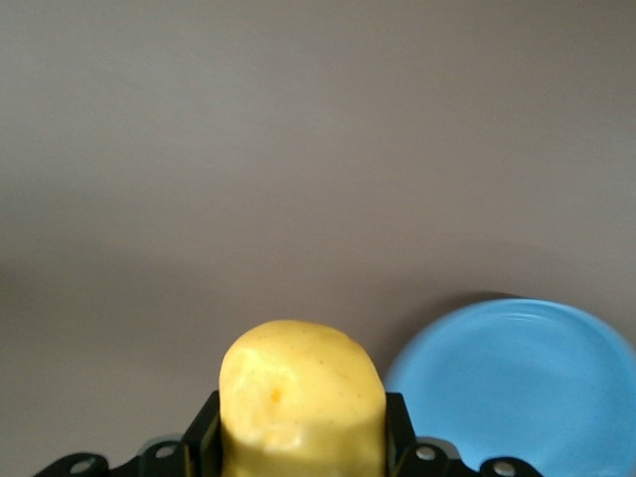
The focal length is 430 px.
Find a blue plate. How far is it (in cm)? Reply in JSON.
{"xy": [531, 380], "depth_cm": 33.9}
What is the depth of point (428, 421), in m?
0.35
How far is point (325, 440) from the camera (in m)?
0.13
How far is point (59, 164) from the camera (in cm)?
35.5
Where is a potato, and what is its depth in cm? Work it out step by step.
Pixel: (302, 389)
Opposite edges: (221, 420), (383, 420)
Size in pixels = 383 - 221 = 162 px
Actual size ≈ 5.3 cm
Depth = focal length · actual size / size in pixels = 430 · 5.3 / 162 = 14.1 cm
